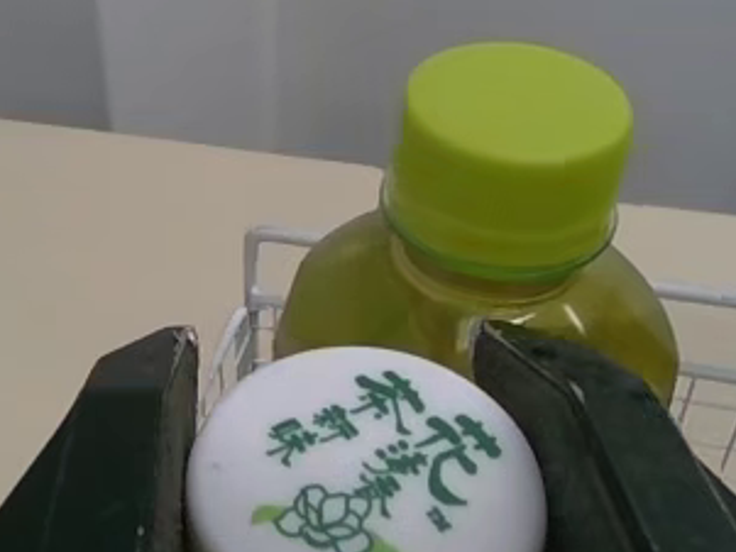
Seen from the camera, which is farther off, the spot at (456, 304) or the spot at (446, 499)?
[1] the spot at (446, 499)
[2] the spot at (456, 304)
2
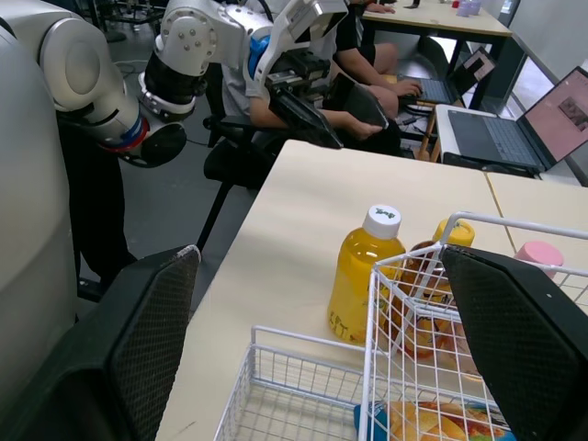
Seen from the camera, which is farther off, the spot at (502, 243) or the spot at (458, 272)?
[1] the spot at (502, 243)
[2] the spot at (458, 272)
1
